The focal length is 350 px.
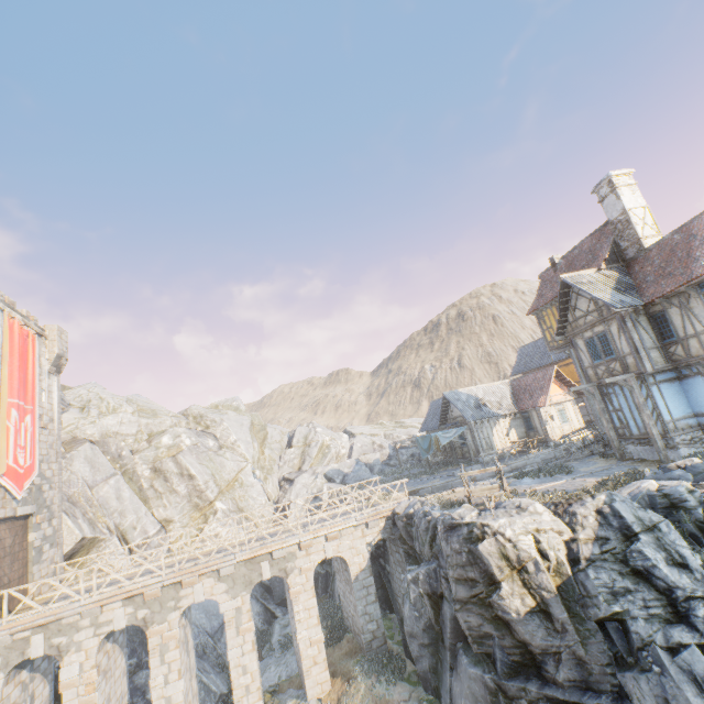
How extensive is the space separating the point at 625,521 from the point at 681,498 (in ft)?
6.60

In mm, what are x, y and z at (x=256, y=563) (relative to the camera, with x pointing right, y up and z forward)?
(-4511, -10039, 16688)

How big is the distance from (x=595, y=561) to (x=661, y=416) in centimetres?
945

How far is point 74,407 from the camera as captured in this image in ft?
97.4

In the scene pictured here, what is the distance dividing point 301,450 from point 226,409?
34.6 ft

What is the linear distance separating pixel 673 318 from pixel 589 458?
932 cm

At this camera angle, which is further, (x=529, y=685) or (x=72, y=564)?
(x=72, y=564)

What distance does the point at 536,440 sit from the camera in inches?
1186

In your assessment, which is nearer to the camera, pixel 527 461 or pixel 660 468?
pixel 660 468

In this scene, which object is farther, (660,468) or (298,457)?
(298,457)

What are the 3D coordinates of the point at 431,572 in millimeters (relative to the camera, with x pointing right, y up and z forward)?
(3312, -9159, 14617)

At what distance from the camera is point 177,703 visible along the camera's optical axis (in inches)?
568

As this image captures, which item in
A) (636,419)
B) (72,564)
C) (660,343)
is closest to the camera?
(660,343)

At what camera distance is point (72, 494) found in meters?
23.5

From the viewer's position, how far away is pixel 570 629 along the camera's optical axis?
1012 centimetres

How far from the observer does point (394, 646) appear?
1769 centimetres

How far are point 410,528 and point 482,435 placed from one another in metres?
15.2

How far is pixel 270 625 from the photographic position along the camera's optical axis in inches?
991

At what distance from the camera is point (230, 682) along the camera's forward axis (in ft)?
66.8

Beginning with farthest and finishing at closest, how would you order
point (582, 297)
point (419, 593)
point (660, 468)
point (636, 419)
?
point (582, 297), point (636, 419), point (419, 593), point (660, 468)

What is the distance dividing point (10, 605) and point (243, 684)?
425 inches

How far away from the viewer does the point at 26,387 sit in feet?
60.3

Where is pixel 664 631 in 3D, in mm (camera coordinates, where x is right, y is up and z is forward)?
(7890, -7058, 8875)
